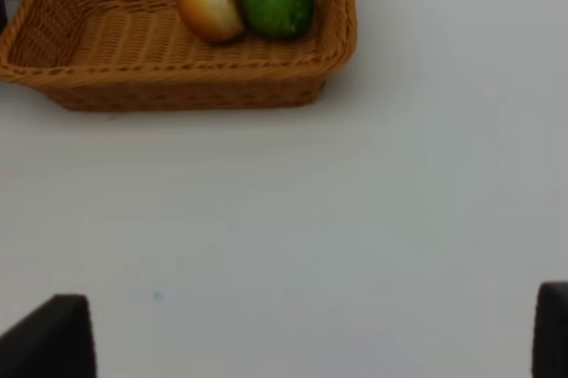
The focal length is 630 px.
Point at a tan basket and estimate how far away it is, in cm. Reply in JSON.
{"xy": [97, 39], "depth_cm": 58.3}
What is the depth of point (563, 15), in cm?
57.0
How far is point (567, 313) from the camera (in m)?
0.110
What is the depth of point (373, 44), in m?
0.564
